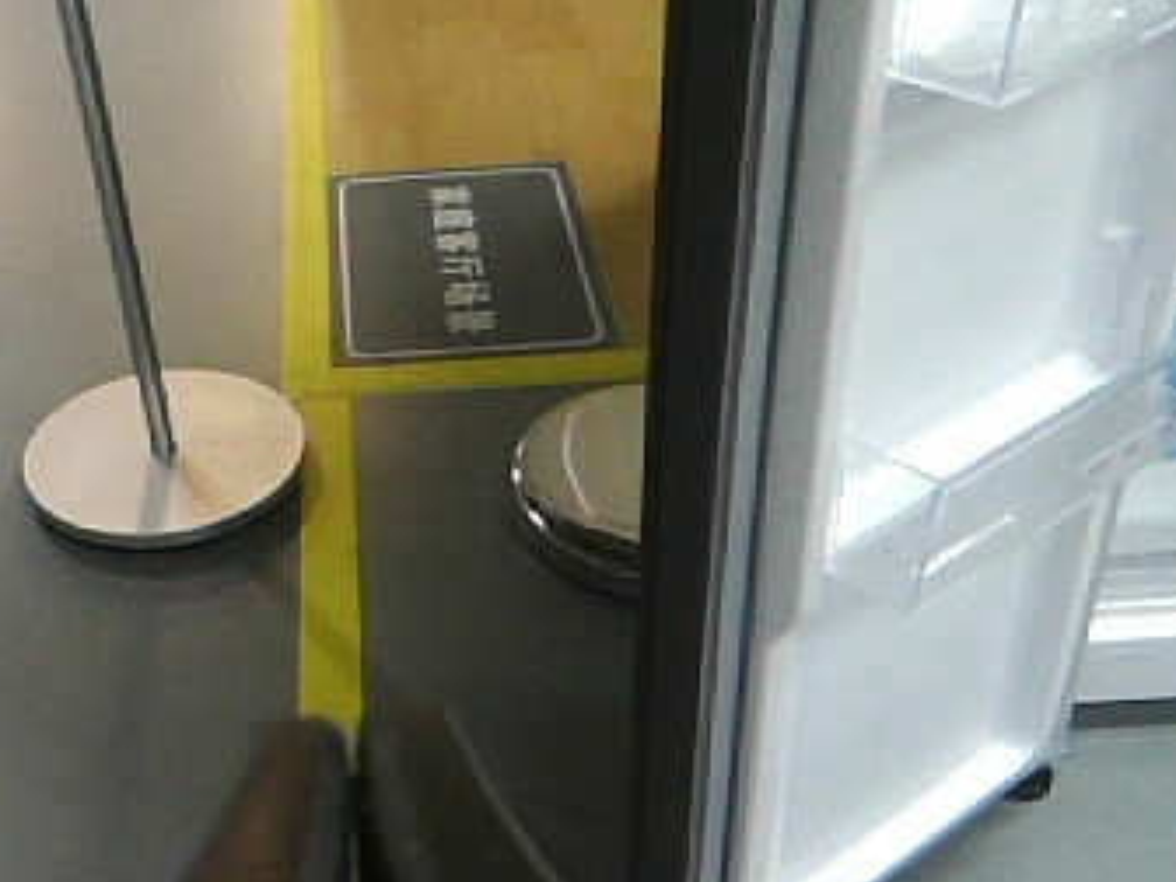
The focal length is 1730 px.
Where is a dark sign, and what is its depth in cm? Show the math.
Pixel: (453, 260)
Edge pixels: (336, 270), (591, 255)
Apparent size = √((591 − 336)² + (270 − 255)²) = 255 px
True size ≈ 29.5 cm
Distance = focal length × true size / apparent size = 1730 × 29.5 / 255 = 200.1 cm
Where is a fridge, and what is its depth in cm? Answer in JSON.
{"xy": [1083, 309], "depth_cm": 96.3}
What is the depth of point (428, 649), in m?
1.450
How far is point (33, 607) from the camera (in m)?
1.533
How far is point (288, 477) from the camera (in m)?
1.620
